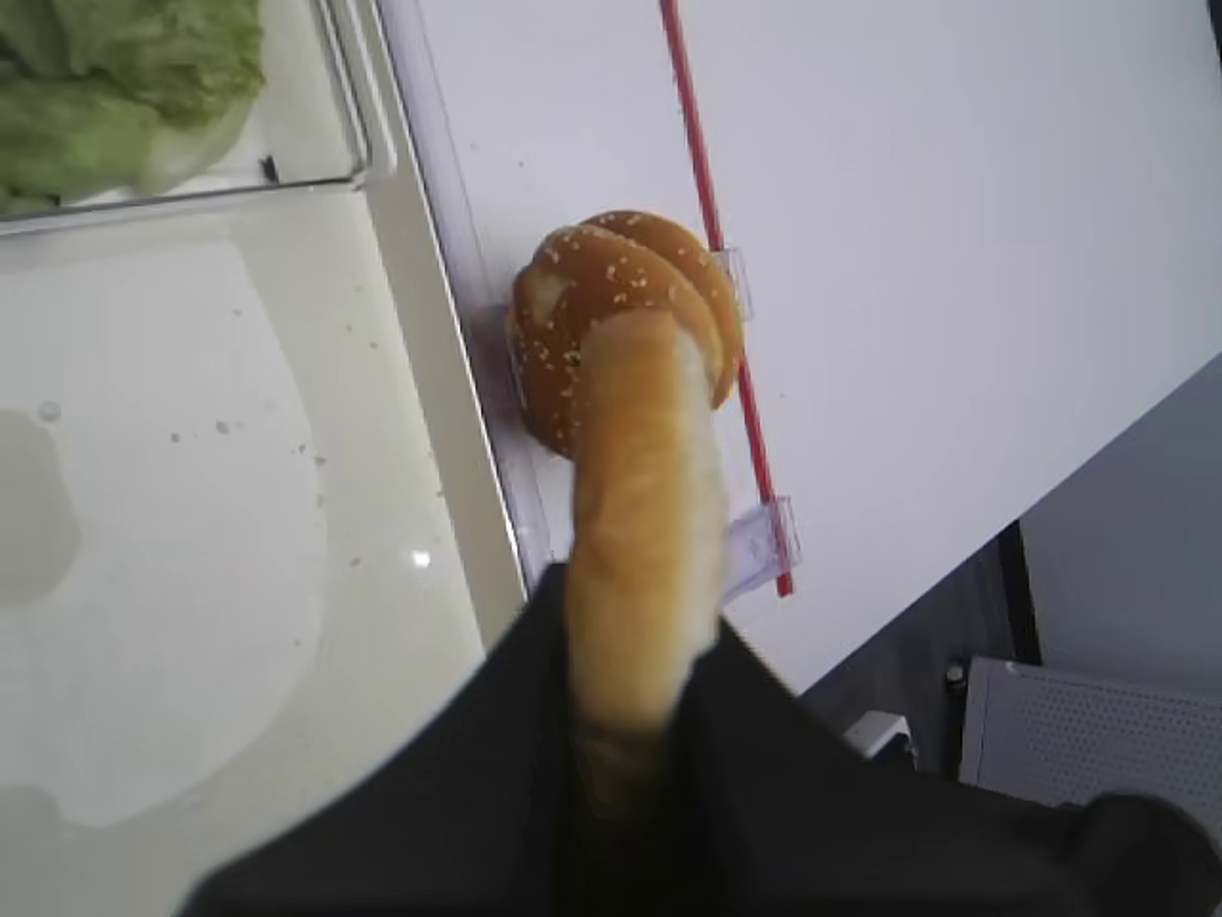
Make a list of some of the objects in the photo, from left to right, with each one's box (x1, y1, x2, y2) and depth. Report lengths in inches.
1. green lettuce: [0, 78, 160, 199], 9.8 in
2. green lettuce: [53, 0, 263, 128], 10.4 in
3. sesame seed bun: [508, 225, 726, 457], 12.5 in
4. clear plastic clip: [712, 248, 754, 323], 18.7 in
5. clear plastic clip: [724, 497, 800, 604], 19.0 in
6. gray perforated metal box: [960, 659, 1222, 839], 75.1 in

